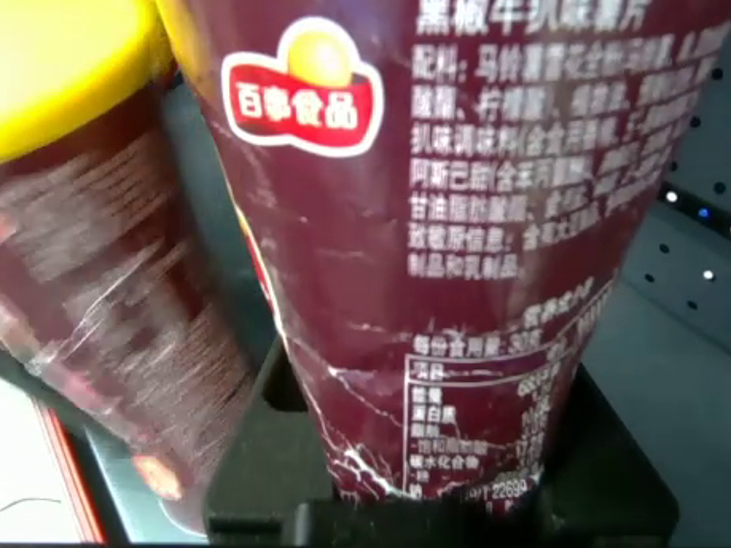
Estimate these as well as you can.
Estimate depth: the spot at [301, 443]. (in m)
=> 0.080 m
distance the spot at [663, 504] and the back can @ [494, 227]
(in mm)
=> 51 mm
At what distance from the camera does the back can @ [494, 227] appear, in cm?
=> 4.4 cm
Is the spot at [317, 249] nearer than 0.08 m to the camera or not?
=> yep
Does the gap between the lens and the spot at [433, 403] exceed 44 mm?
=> yep
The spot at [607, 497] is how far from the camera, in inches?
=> 2.7 in
